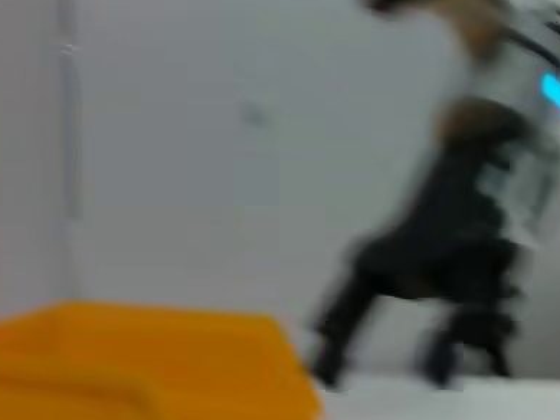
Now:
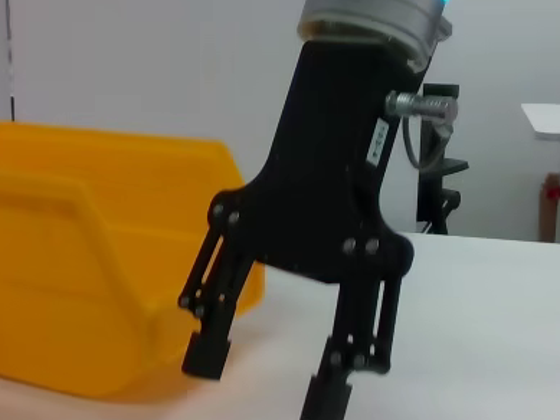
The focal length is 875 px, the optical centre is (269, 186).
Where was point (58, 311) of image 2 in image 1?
out of view
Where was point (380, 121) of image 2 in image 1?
moved
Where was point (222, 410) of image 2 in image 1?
out of view
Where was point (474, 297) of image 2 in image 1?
out of view
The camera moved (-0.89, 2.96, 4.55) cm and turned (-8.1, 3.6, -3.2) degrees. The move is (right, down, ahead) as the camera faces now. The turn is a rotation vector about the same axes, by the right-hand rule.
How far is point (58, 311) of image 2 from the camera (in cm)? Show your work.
In image 1: out of view, so can't triangulate
Depth ≈ 44.6 cm
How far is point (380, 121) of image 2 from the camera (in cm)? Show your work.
In image 1: it moved, so can't triangulate
Depth ≈ 32.8 cm
